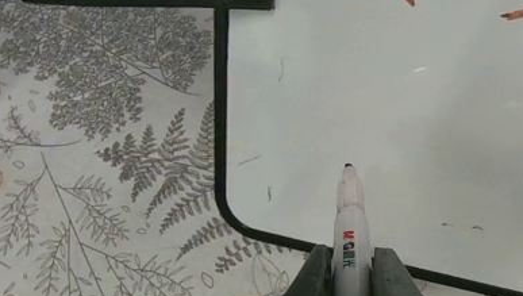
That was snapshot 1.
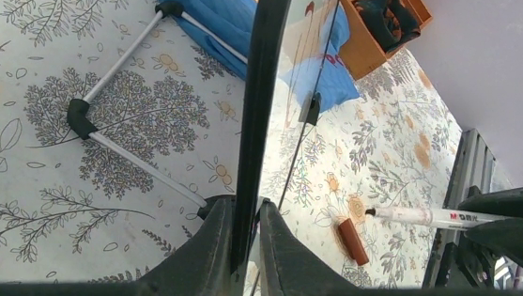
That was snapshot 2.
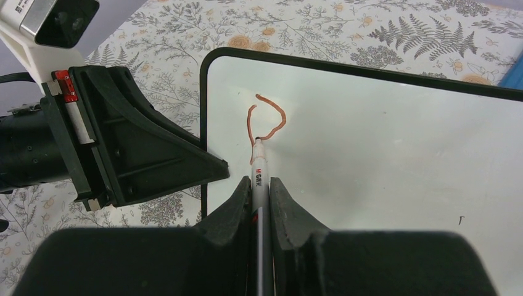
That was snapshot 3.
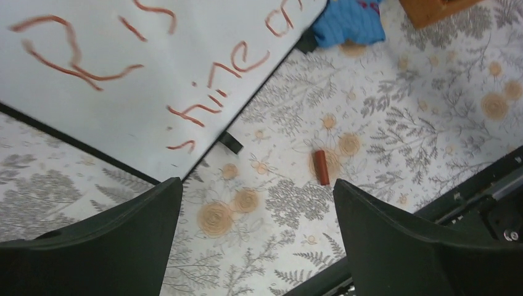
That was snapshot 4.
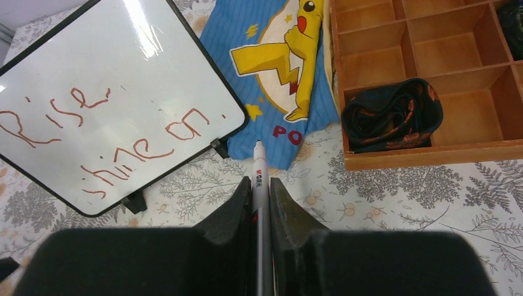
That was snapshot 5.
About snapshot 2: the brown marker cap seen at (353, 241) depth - 14.3 inches
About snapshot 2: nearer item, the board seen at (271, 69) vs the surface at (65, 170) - the board seen at (271, 69)
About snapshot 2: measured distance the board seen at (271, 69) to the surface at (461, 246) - 20.2 inches
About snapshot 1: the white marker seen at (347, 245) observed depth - 5.8 inches
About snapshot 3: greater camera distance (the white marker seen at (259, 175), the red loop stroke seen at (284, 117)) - the red loop stroke
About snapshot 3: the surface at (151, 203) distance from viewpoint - 13.2 inches
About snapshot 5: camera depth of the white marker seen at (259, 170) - 6.1 inches
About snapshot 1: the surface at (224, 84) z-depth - 9.9 inches
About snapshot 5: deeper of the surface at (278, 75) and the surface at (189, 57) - the surface at (278, 75)
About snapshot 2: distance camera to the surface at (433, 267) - 18.2 inches
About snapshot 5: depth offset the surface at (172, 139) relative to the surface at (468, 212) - 3.0 inches
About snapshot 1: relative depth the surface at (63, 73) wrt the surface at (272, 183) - 4.7 inches
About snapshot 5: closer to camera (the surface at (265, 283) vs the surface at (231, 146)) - the surface at (265, 283)
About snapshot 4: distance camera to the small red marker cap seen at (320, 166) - 12.5 inches
